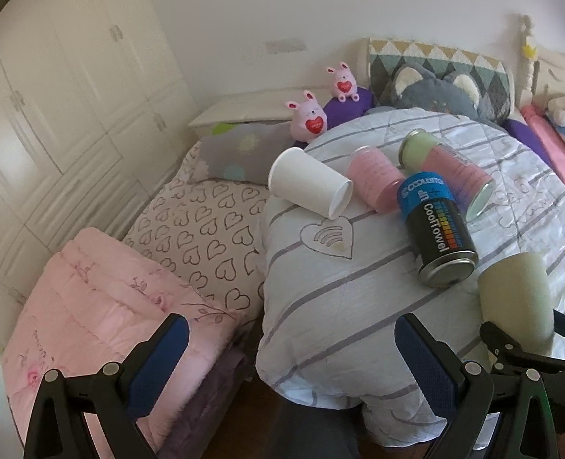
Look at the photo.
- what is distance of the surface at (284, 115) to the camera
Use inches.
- It's about 45.2 inches away.
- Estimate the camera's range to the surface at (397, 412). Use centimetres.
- Maybe 17.2 centimetres.
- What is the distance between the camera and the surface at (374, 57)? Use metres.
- Looks like 0.855 metres.
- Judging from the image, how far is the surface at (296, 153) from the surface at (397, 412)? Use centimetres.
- About 31.2 centimetres, straight-line.
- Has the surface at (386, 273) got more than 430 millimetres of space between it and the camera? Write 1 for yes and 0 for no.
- 0
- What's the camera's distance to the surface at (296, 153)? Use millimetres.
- I'd estimate 300 millimetres.
